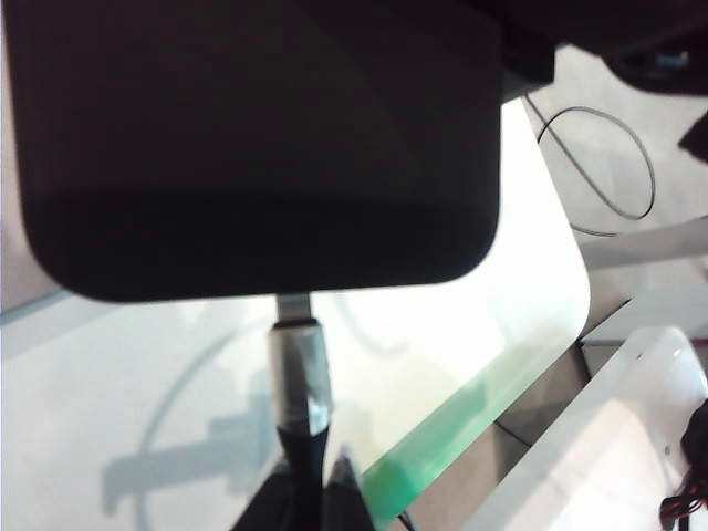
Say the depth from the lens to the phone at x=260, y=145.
About 2.5 in.

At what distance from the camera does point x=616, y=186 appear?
About 68.4 in.

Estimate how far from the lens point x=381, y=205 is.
About 2.9 in.

